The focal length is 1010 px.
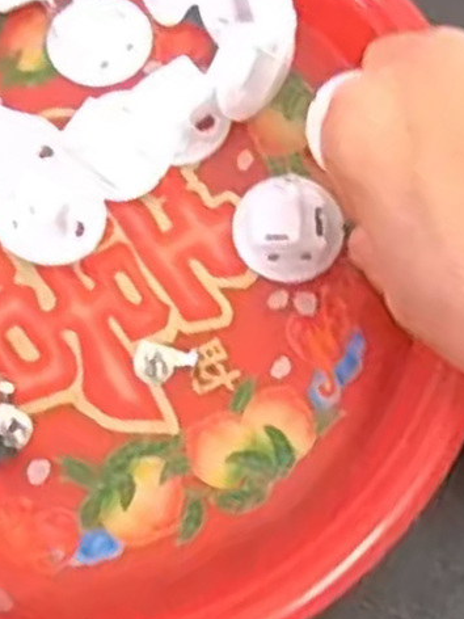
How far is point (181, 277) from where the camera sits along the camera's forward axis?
305mm

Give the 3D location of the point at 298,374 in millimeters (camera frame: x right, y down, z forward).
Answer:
(19, 19, 295)

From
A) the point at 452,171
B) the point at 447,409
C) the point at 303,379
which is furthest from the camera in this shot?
the point at 303,379

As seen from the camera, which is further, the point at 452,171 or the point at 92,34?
the point at 92,34

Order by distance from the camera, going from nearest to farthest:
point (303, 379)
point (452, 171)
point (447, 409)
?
point (452, 171), point (447, 409), point (303, 379)

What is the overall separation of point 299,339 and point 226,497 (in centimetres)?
5.0

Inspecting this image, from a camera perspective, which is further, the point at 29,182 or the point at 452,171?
the point at 29,182

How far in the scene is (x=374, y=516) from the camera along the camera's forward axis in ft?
0.86

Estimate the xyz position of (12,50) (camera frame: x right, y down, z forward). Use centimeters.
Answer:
(-7.2, -8.5, 33.1)

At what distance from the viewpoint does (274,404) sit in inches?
11.53

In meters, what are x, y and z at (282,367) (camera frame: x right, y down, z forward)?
(0.015, 0.017, 0.296)

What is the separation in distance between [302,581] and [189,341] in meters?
0.08

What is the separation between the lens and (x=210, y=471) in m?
0.29

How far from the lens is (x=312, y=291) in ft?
0.99

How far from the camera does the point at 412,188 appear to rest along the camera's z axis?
20.7 cm

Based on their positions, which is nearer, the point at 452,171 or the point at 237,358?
the point at 452,171

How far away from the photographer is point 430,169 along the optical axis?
0.20 meters

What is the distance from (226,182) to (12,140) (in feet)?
0.22

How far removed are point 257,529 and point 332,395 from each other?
0.04m

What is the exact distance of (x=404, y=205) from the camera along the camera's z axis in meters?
0.21

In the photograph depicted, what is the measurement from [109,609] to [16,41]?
0.589 ft

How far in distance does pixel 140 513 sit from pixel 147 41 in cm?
14.9

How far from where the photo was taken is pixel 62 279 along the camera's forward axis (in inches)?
11.99
